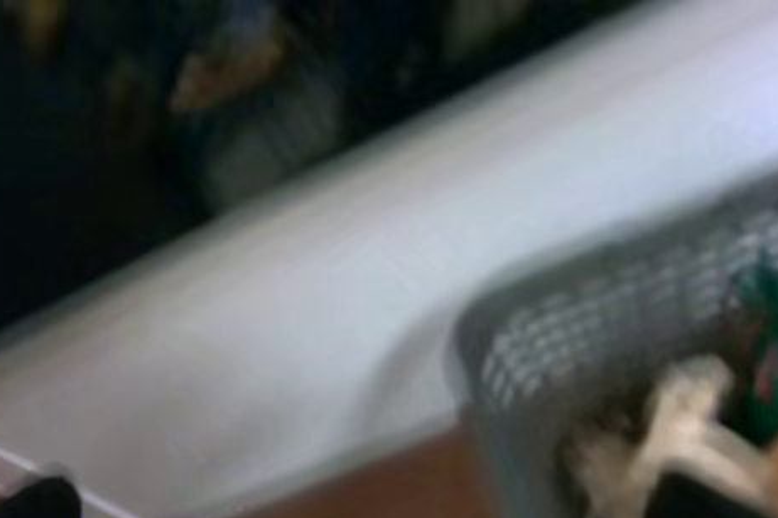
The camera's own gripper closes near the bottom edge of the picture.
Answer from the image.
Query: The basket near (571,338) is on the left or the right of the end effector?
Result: right
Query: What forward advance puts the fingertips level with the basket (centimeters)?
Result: 36.7
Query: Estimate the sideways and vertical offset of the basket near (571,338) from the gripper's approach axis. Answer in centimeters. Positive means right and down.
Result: 17.3, 17.7
